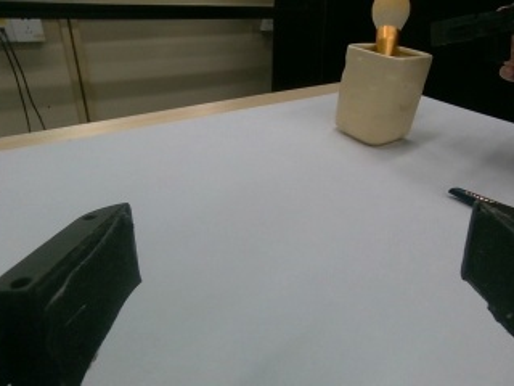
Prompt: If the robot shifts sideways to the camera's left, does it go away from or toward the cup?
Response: Away from

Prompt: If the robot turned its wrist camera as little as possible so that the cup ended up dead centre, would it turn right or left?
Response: Right

